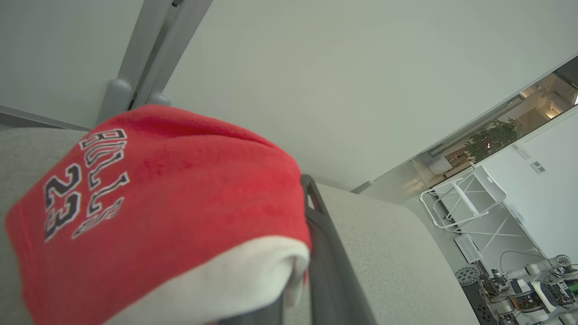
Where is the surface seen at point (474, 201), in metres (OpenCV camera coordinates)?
(2.027, 0.434, 2.355)

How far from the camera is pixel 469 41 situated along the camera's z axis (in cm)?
50.5

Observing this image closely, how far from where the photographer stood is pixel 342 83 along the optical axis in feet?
1.73

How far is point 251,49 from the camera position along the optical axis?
41.4 centimetres

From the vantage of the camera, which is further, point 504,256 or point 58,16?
point 504,256

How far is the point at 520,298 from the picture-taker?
1387mm

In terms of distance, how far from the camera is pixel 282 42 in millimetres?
416

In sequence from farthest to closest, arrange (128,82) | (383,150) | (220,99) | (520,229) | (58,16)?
(520,229)
(383,150)
(220,99)
(128,82)
(58,16)

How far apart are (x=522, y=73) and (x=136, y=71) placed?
1.02m

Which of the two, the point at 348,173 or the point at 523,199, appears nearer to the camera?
the point at 348,173

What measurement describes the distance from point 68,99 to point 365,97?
64.4 centimetres

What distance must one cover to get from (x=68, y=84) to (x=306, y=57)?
1.448 ft

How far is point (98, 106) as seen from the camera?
42.2cm

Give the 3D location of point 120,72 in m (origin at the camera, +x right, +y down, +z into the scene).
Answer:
(-0.300, -0.159, 0.383)

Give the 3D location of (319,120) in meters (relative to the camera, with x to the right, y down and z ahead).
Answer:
(0.085, -0.113, 0.610)

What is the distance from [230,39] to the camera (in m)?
0.39

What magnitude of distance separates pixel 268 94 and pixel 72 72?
0.36m

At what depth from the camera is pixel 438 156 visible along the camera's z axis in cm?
376.9

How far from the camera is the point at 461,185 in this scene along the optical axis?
2480 millimetres

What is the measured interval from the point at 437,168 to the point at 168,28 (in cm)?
434.0

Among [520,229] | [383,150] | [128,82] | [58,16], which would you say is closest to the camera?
[58,16]

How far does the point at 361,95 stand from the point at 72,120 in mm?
648

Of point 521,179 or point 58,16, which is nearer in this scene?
point 58,16
